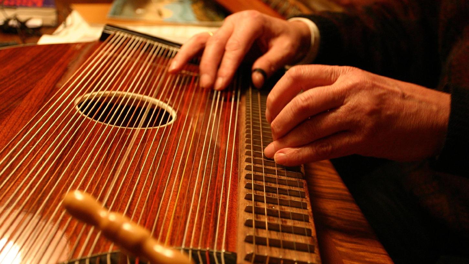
- For the point at (362, 196) and the point at (35, 222), which is farther from the camera?
- the point at (362, 196)
- I want to know how far the white shirt cuff is from the camera.
- 46.4 cm
- I'd like the distance from the camera to the point at (62, 225).
- 21.3 cm
- I need the actual distance from the white shirt cuff at (313, 40) to the point at (35, 222), not the on-screen one.
- 35.8 cm
- Could you estimate how far the point at (280, 2) is from the camera?
- 66.2 cm
